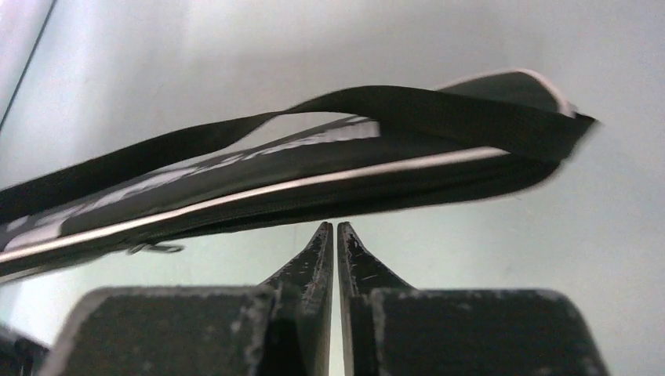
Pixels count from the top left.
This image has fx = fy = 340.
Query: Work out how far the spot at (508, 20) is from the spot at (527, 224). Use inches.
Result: 5.3 inches
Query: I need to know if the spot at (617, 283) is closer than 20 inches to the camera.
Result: Yes
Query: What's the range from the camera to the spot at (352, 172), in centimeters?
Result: 12.6 centimeters
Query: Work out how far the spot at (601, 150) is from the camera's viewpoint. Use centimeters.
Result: 19.3 centimeters
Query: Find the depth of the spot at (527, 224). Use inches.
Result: 8.1 inches
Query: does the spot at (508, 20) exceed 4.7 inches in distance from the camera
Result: Yes
